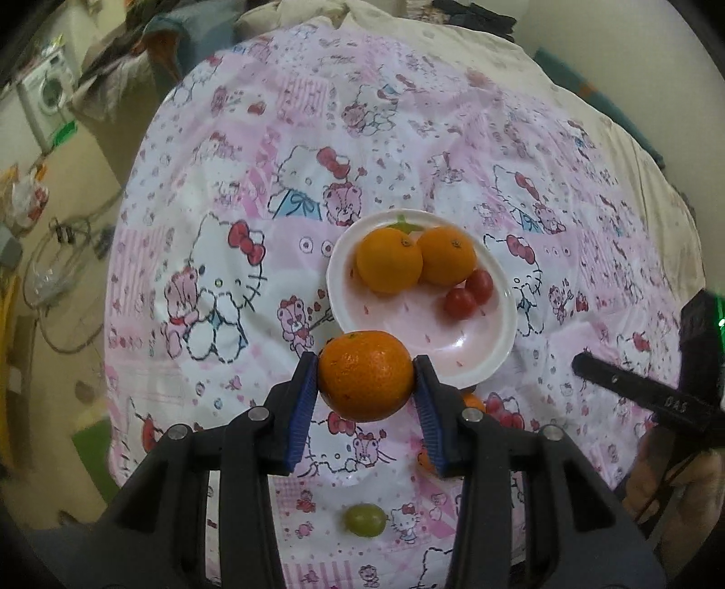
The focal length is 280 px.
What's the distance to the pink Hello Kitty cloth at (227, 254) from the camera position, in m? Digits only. 0.229
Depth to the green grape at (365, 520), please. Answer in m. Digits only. 0.154
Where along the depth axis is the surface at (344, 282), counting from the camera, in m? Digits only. 0.250
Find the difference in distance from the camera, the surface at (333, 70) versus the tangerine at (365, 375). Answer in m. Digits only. 0.309
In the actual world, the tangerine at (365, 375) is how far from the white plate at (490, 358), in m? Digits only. 0.183
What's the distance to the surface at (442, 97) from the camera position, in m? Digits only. 0.422
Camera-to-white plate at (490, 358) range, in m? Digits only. 0.237
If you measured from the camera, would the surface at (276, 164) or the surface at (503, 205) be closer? surface at (276, 164)
